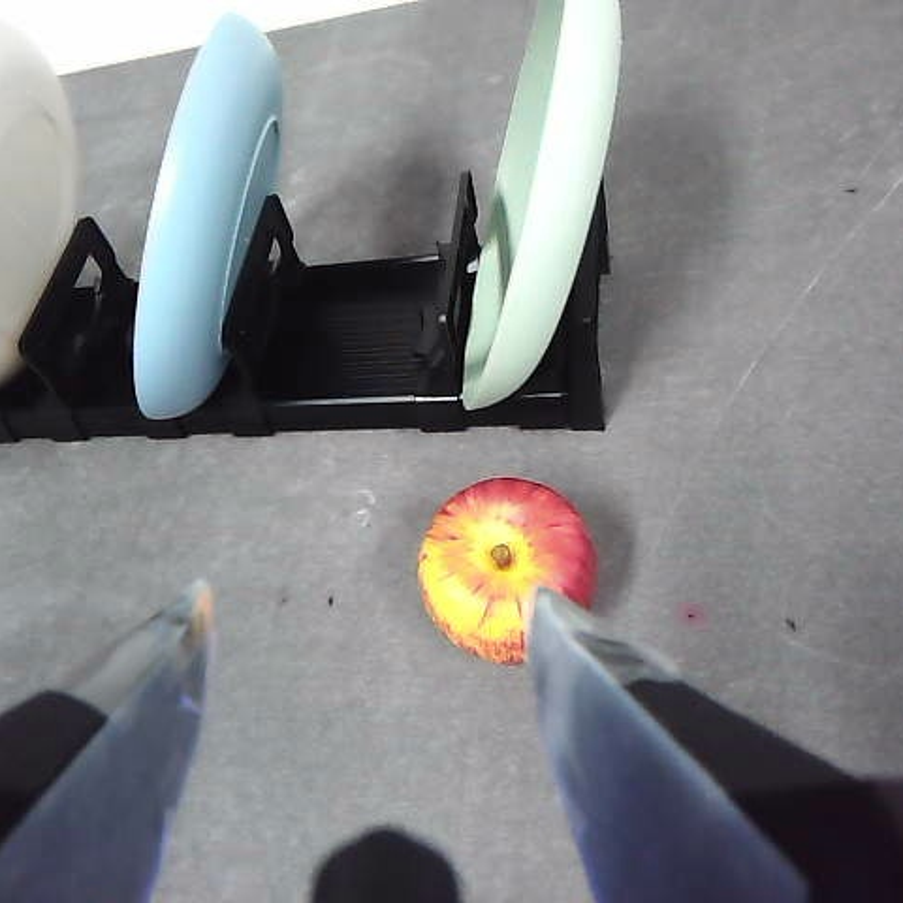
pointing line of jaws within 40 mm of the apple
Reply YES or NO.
NO
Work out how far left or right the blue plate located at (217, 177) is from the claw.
Close to 62 mm to the left.
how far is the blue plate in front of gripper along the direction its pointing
About 242 mm along the axis.
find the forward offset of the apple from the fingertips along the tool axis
Roughly 174 mm ahead of the tips.
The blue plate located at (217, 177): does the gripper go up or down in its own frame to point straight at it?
Move the gripper up.
